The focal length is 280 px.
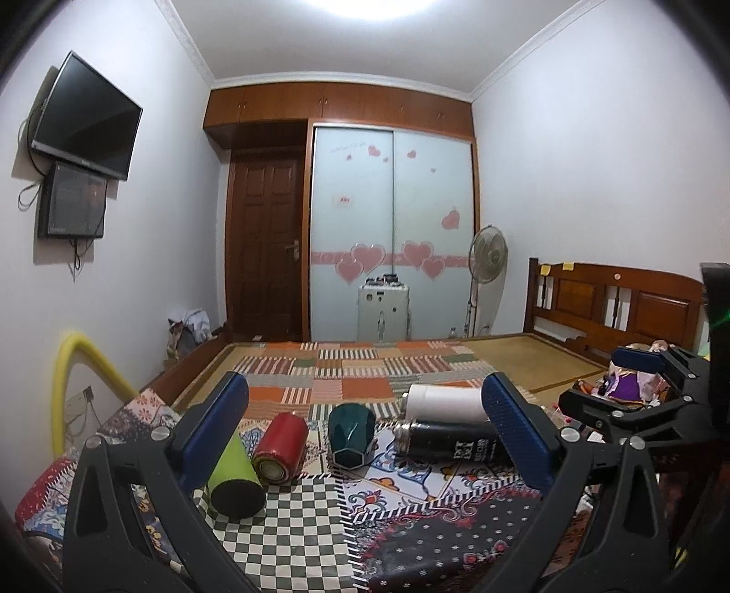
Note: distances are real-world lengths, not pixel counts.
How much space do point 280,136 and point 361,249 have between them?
144.7 centimetres

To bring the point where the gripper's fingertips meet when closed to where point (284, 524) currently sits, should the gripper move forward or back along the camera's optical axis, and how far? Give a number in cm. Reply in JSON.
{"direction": "forward", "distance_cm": 9.4}

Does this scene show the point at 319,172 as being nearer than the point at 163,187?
No

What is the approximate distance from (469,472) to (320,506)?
20.6 centimetres

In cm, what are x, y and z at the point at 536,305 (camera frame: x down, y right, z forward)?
(7.6, 115.5, 163.9)

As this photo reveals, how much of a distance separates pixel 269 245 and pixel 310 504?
2.786 m

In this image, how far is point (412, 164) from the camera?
2.267 metres

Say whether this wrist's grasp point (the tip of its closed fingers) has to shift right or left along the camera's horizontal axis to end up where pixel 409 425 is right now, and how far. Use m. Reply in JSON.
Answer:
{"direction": "right", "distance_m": 0.063}

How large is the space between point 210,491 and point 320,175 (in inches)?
91.91

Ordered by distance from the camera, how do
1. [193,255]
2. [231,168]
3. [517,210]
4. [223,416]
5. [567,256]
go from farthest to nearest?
[231,168] > [193,255] > [517,210] > [567,256] > [223,416]

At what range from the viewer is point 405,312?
79.29 inches

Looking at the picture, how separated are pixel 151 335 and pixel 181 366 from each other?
3.088 ft

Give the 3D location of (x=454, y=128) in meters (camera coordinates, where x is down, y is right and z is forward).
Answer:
(-1.582, 0.853, 2.246)

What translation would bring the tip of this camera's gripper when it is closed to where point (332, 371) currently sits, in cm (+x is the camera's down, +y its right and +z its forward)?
(28.9, -13.8, 101.7)

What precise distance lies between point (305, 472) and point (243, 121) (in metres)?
2.625

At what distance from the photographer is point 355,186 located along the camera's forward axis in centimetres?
224.3

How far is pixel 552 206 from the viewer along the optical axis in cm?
144.1

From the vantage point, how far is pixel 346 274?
2.329 m

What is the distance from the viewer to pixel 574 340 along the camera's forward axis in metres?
1.259

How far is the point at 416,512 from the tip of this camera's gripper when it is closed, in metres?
0.257

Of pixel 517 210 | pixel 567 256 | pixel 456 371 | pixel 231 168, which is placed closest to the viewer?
pixel 456 371

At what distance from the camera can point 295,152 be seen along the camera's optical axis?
2.682 meters

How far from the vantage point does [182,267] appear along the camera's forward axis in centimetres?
191.9

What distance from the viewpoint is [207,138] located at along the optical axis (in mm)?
2080

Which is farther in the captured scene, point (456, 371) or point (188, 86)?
point (188, 86)

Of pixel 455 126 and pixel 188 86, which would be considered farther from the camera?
pixel 455 126

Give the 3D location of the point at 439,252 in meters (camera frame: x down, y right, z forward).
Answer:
(-0.370, 0.653, 2.391)
